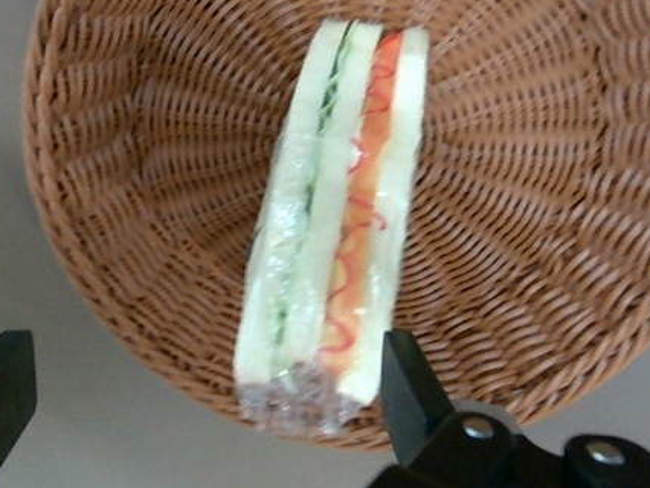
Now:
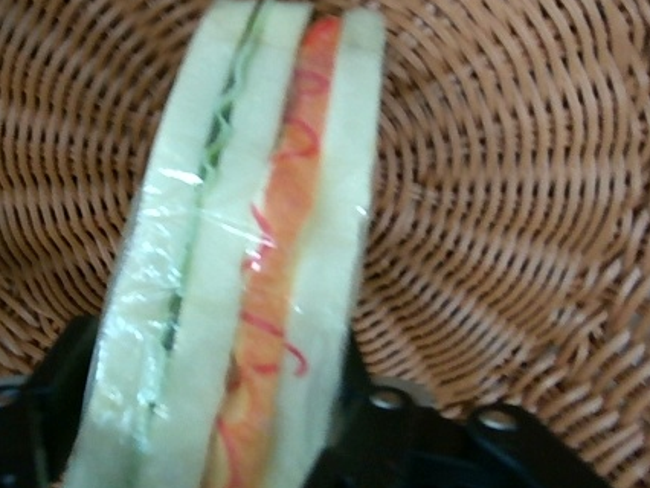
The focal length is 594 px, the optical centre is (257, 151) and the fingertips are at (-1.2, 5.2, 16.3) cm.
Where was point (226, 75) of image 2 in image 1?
[332, 66]
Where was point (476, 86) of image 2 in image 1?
[484, 79]
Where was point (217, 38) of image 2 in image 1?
[325, 44]
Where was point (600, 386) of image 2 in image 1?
[568, 287]
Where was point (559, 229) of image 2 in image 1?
[540, 178]
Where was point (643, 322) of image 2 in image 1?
[596, 241]
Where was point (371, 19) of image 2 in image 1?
[420, 34]
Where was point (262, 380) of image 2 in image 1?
[362, 231]
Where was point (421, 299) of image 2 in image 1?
[446, 227]
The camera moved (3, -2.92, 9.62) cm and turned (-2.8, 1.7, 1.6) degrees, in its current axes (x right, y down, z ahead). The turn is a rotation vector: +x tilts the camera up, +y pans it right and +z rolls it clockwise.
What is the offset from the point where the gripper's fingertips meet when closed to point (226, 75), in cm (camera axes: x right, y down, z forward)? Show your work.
In image 1: (332, 66)
Lens distortion: small
Corrected for the turn = (332, 66) rotated by (2.8, -1.7, -1.6) degrees = (312, 35)
Shift in x = 312 - 226 = 86 px
Pixels from centre = 312 - 257 = 55 px
Depth = (focal length × move right - pixels from centre × move ahead) / shift = (594 × 3 - 55 × 9.62) / 86 = (1782 - 529.1) / 86 = 1252.9 / 86 = 14.6 cm
Right of the camera = (x - centre x) × depth / focal length = (226 - 257) × 14.6 / 594 = -0.8 cm
Down from the camera = (y - centre y) × depth / focal length = (75 - 151) × 14.6 / 594 = -1.9 cm
From the fingertips = (right, down, depth) - fingertips = (-0.8, -1.9, 14.6) - (-1.2, 5.2, 16.3) = (0.4, -7.1, -1.7) cm
Would the fingertips close on that exact spot? no
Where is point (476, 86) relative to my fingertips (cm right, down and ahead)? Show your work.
In image 1: (484, 79)
Lens distortion: small
Corrected for the turn = (484, 79) rotated by (2.8, -1.7, -1.6) degrees = (463, 44)
Shift in y = 44 - 86 = -42 px
Pixels from centre = 44 - 151 = -107 px
Depth = (focal length × move down - pixels from centre × move ahead) / shift = (594 × (-2.92) - (-107) × 9.62) / (-42) = (-1734.48 - (-1029.34)) / (-42) = -705.14 / (-42) = 16.8 cm
Right of the camera = (x - centre x) × depth / focal length = (476 - 257) × 16.8 / 594 = 6.2 cm
Down from the camera = (y - centre y) × depth / focal length = (86 - 151) × 16.8 / 594 = -1.8 cm
From the fingertips = (right, down, depth) - fingertips = (6.2, -1.8, 16.8) - (-1.2, 5.2, 16.3) = (7.4, -7.0, 0.5) cm
Would the fingertips close on that exact spot? no
